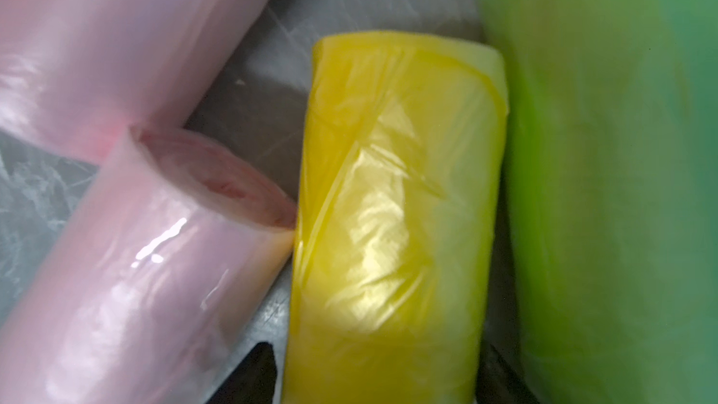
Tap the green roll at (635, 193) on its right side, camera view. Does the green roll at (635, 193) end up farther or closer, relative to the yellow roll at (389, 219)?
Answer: closer
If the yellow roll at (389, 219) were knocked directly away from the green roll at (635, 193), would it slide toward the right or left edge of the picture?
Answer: left
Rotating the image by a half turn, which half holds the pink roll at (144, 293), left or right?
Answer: right
